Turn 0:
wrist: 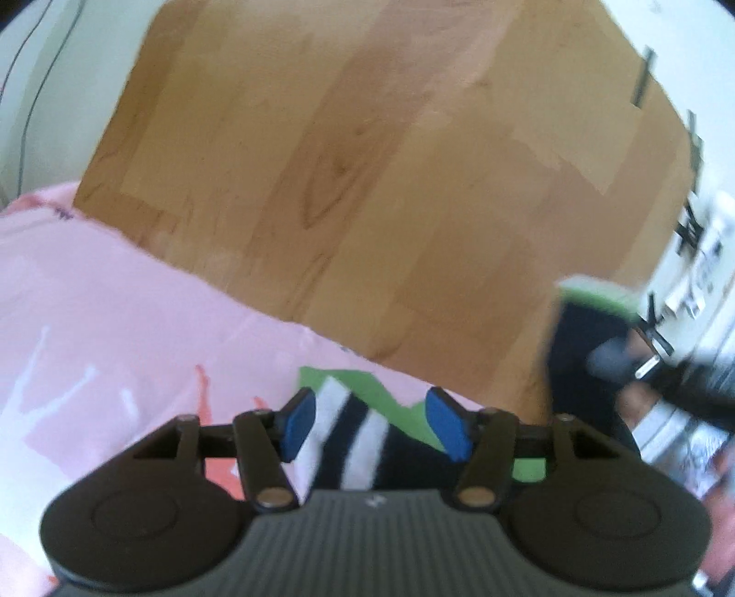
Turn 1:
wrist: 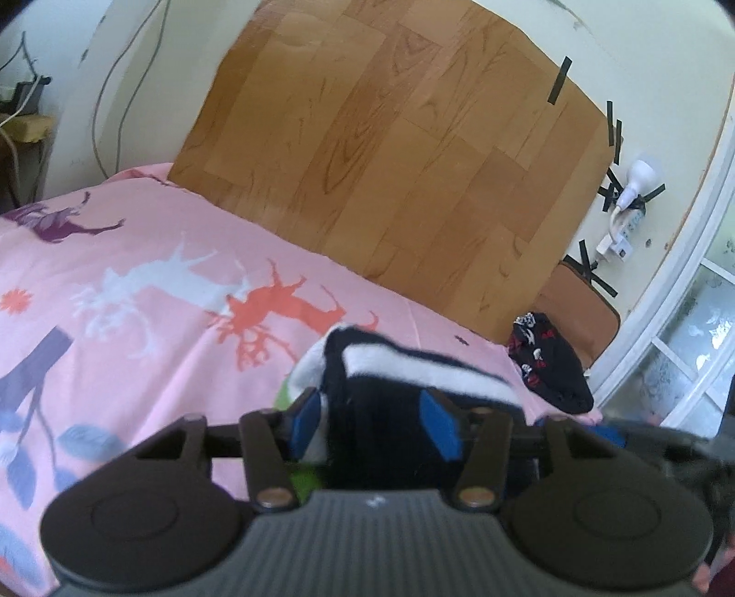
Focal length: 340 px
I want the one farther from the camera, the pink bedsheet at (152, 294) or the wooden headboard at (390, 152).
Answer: the wooden headboard
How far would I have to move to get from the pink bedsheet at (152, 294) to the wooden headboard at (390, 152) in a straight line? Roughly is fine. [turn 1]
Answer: 45 cm
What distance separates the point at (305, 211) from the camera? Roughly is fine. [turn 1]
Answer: 57 cm
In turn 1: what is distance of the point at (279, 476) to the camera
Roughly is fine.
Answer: 7 cm
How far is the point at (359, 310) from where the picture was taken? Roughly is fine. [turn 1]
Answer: 47 cm
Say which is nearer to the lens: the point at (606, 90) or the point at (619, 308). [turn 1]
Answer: the point at (606, 90)
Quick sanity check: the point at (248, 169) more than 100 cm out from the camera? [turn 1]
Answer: no
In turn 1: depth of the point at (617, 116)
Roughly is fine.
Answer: 52 cm
